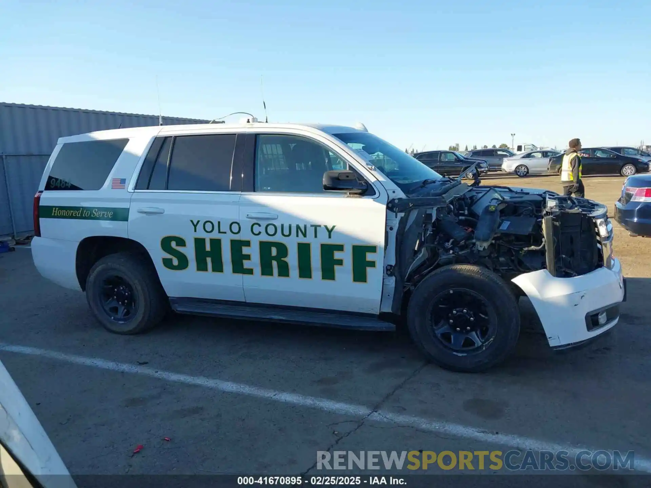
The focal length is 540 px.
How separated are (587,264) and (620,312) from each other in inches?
71.5

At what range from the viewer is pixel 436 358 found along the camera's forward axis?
4371 mm

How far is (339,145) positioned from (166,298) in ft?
8.00

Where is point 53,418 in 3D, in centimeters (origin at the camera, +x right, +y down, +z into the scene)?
(-197, 126, 390)

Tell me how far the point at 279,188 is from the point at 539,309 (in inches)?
92.8

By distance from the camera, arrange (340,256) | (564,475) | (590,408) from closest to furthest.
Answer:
(564,475) → (590,408) → (340,256)

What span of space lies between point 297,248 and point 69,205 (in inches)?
104

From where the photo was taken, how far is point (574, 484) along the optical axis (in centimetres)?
296

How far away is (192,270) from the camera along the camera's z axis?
5113 millimetres

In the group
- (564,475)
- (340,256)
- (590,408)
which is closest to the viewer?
(564,475)

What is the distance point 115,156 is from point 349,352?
3.07 metres

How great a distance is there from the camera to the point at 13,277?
8.48 meters

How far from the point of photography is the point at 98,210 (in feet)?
17.8

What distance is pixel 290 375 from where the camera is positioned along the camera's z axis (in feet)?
14.7

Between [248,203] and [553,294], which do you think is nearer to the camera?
[553,294]

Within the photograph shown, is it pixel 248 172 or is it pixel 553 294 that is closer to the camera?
pixel 553 294

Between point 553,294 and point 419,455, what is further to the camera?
point 553,294

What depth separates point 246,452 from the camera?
132 inches

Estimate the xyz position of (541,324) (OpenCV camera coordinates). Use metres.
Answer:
(1.65, 0.62, 4.13)

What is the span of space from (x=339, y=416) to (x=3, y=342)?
12.6ft

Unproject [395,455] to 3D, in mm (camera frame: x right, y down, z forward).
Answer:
(428, 1285, 3283)

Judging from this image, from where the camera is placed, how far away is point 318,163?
4.72 meters

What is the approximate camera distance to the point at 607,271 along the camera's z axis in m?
4.23
